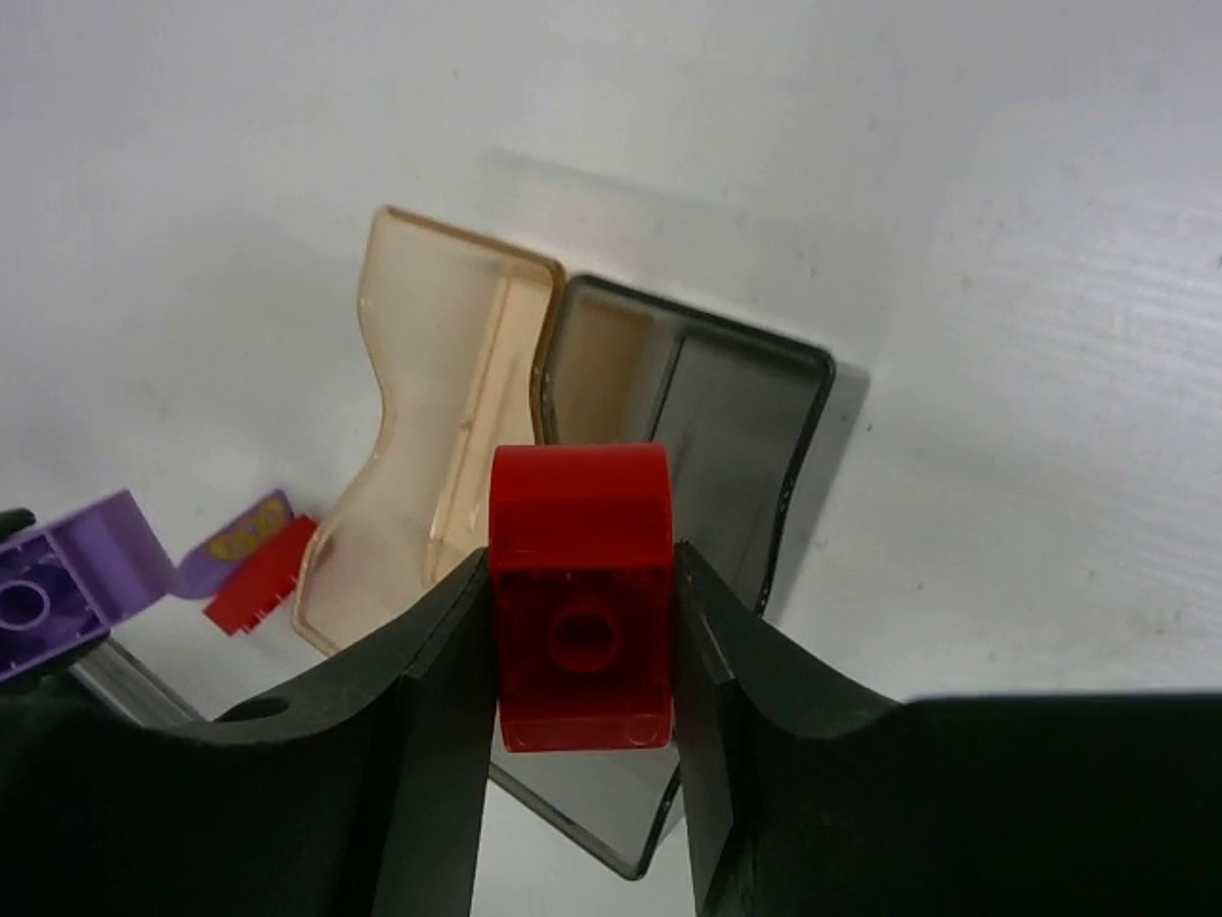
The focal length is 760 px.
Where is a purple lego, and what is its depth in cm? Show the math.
Location: (79, 574)
Opposite edges: (42, 528), (93, 637)
Span in pixels = sqrt((93 - 42)^2 + (637 - 528)^2) = 120 px
Real span: about 3.3 cm
Depth = focal length * real span / span in pixels = 760 * 3.3 / 120 = 20.9 cm
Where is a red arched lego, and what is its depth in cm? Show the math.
Location: (579, 514)
Opposite edges: (579, 447), (584, 747)
Span in pixels = sqrt((584 - 579)^2 + (747 - 447)^2) = 300 px
Real span: about 5.5 cm
Depth = focal length * real span / span in pixels = 760 * 5.5 / 300 = 13.9 cm
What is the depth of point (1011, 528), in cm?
21.7
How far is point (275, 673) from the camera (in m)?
0.39
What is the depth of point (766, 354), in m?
0.25
